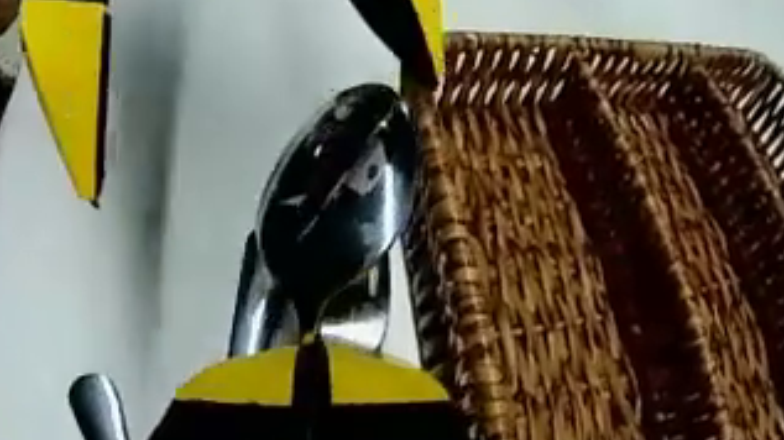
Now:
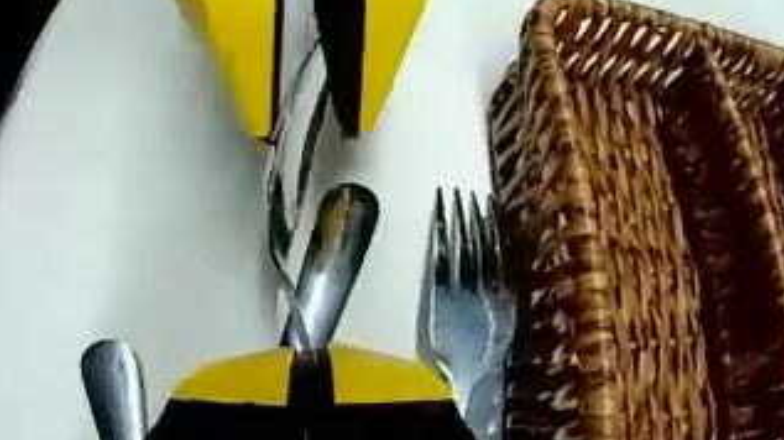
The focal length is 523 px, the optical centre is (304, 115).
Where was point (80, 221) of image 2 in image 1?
[52, 282]
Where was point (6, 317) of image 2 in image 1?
[1, 368]
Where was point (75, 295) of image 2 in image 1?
[56, 342]
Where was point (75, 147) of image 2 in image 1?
[40, 221]
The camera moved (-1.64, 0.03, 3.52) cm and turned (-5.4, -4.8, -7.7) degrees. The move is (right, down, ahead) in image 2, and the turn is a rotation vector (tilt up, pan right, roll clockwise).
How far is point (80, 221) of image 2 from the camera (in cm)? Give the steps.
Same point in image 1: (52, 282)
Lens distortion: too large to triangulate
Depth by eye ≈ 16.2 cm
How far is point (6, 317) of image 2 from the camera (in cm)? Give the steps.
Same point in image 1: (1, 368)
Lens distortion: too large to triangulate
Depth by eye ≈ 14.0 cm
